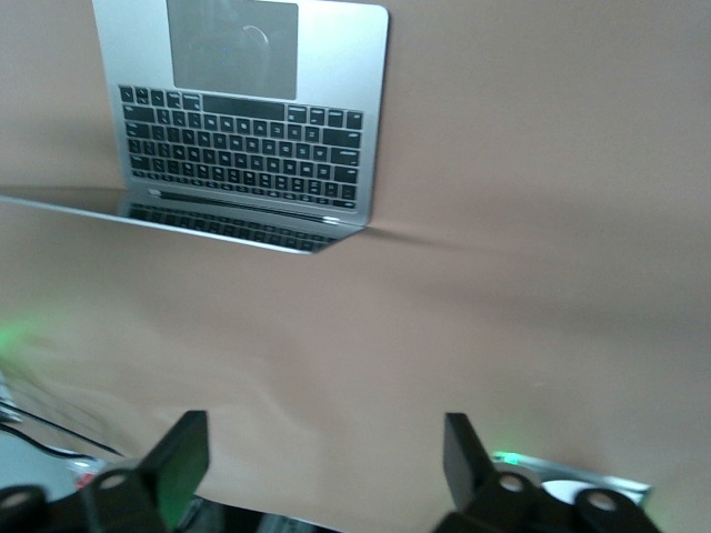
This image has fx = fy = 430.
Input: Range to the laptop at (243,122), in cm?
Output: approx. 45.2 cm
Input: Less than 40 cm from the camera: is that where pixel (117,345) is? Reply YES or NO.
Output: NO
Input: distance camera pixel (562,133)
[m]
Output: approx. 0.400 m
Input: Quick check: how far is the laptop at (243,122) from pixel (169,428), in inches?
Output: approx. 20.5 in
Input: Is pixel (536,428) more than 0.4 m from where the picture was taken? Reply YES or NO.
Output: YES
